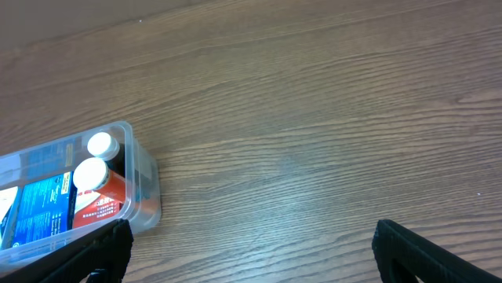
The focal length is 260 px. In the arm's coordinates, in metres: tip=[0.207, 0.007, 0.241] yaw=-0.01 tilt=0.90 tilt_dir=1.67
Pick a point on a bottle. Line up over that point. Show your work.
Bottle: at (95, 178)
Going straight down, the gripper lands at: (277, 258)
Offset right in the image ≈ -0.176 m
Offset up in the image ≈ 0.069 m
Image right, in the arm's axes = (cos(yaw), sin(yaw)) = (cos(-0.01), sin(-0.01)) = (1.000, -0.010)
Image up, in the arm's axes = (-sin(yaw), cos(yaw)) = (0.010, 1.000)
Move = offset right × image right + offset up × image up = -0.176 × (1.000, -0.010) + 0.069 × (0.010, 1.000) = (-0.175, 0.071) m
New position = tip + move = (0.207, 0.007) + (-0.175, 0.071) = (0.032, 0.078) m
Distance to move = √((-0.175)² + 0.071²) = 0.189 m
Lined up before the move (within 0.02 m)? 0.189 ≥ 0.02, so no
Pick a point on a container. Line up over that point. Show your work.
Container: at (52, 158)
Going straight down, the gripper lands at: (277, 258)
Offset right in the image ≈ -0.316 m
Offset up in the image ≈ 0.129 m
Image right, in the arm's axes = (cos(yaw), sin(yaw)) = (cos(-0.01), sin(-0.01)) = (1.000, -0.010)
Image up, in the arm's axes = (-sin(yaw), cos(yaw)) = (0.010, 1.000)
Move = offset right × image right + offset up × image up = -0.316 × (1.000, -0.010) + 0.129 × (0.010, 1.000) = (-0.315, 0.132) m
New position = tip + move = (0.207, 0.007) + (-0.315, 0.132) = (-0.108, 0.139) m
Distance to move = √((-0.315)² + 0.132²) = 0.342 m
Lined up before the move (within 0.02 m)? 0.342 ≥ 0.02, so no
